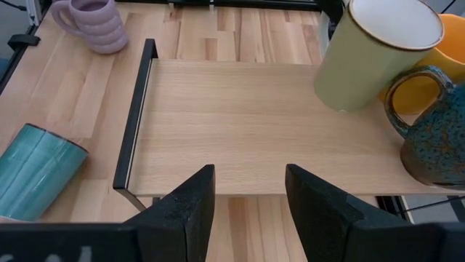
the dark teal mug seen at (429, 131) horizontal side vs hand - right
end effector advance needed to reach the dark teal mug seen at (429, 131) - 12.6 cm
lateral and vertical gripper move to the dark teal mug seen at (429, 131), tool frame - right: 19.0 cm and down: 2.7 cm
